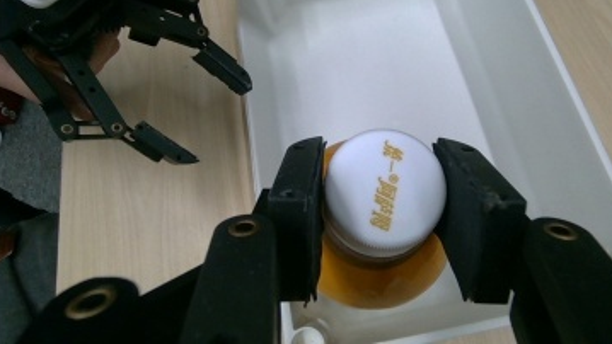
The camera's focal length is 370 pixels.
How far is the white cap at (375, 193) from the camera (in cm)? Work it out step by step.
Actual size ~ 2.8 cm
Endpoints: (326, 193), (445, 193)
Apparent size = 445 - 326 = 119 px
Distance from the camera = focal length * actual size / apparent size = 370 * 2.8 / 119 = 8.7 cm
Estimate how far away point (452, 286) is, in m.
0.255
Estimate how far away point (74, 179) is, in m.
0.299
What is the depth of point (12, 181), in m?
1.008
